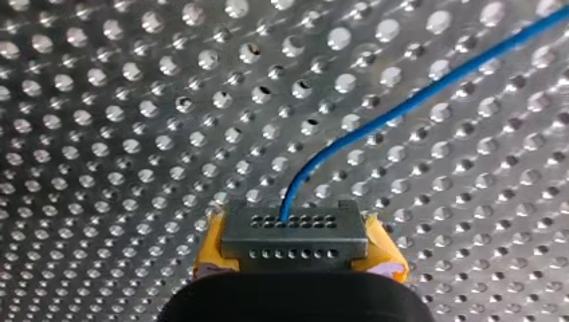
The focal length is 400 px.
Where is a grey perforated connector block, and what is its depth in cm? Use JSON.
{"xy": [314, 243], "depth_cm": 11.9}
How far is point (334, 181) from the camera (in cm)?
21.5
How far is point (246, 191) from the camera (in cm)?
22.8
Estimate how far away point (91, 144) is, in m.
0.23
